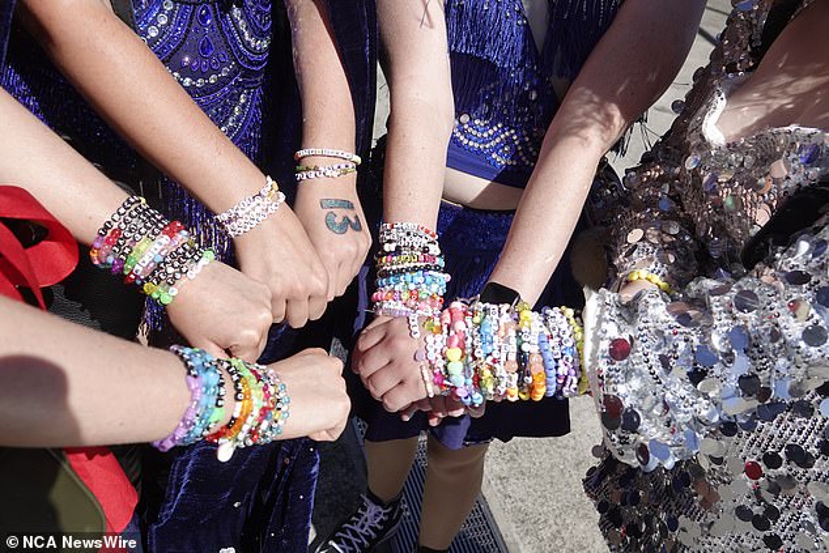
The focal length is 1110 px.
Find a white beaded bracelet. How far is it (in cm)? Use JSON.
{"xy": [251, 209], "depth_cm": 95.4}
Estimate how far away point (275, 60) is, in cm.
108.4
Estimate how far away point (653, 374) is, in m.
0.882
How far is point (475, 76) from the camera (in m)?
1.115
